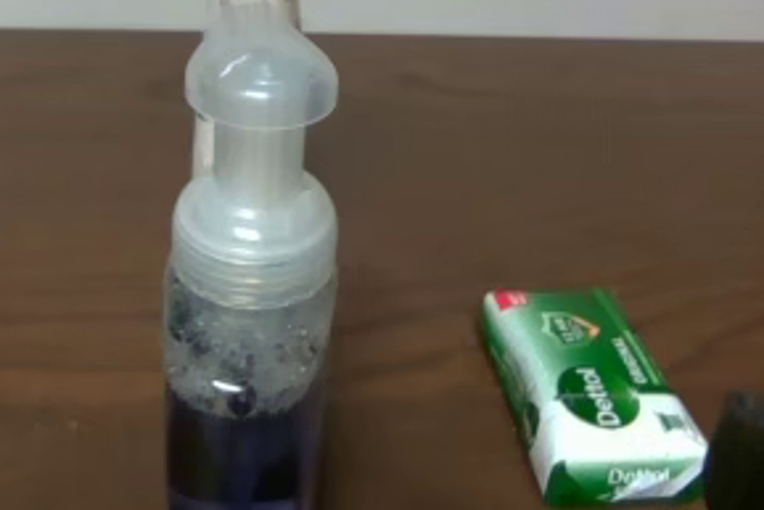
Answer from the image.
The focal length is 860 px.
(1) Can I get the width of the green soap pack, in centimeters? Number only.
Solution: 5.5
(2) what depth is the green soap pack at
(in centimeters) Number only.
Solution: 28.2
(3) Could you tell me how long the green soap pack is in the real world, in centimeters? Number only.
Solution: 8.4
